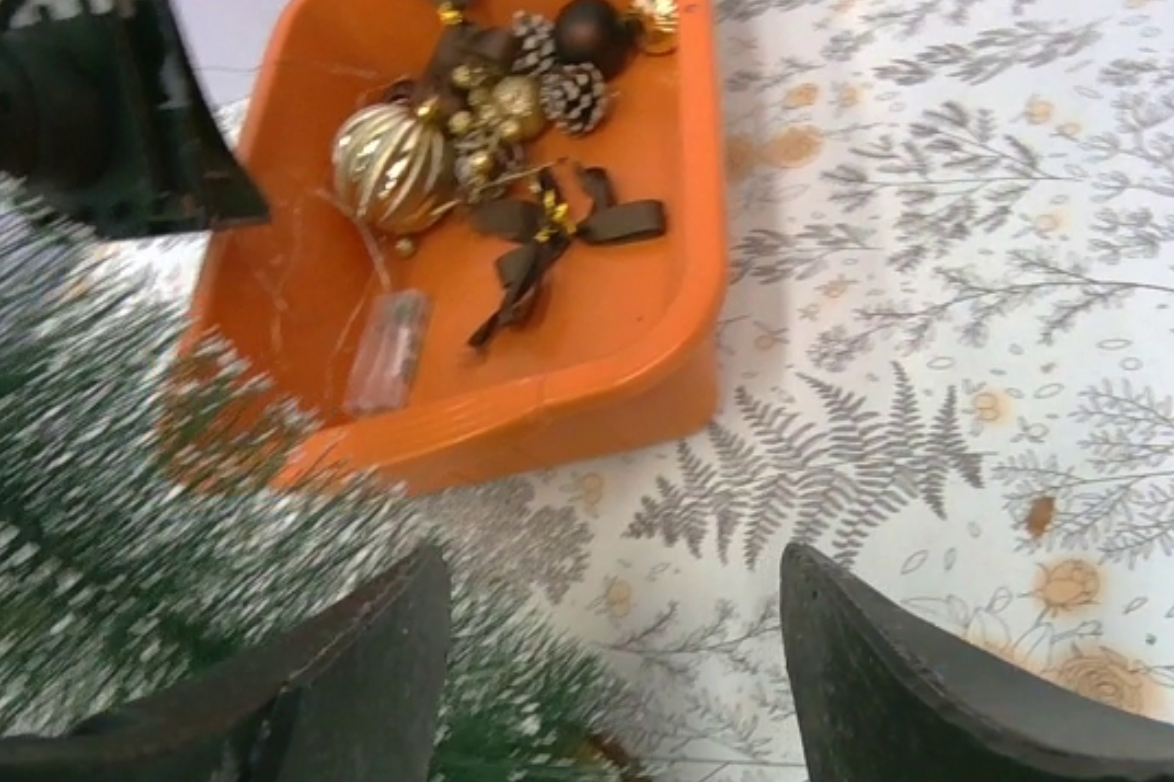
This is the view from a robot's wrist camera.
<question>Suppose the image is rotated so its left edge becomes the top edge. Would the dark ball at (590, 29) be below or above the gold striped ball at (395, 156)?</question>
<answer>below</answer>
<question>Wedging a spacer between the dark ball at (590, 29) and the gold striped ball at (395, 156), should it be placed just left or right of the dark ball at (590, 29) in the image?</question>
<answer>left</answer>
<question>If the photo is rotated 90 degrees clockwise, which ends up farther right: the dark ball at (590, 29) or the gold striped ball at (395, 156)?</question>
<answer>the dark ball</answer>
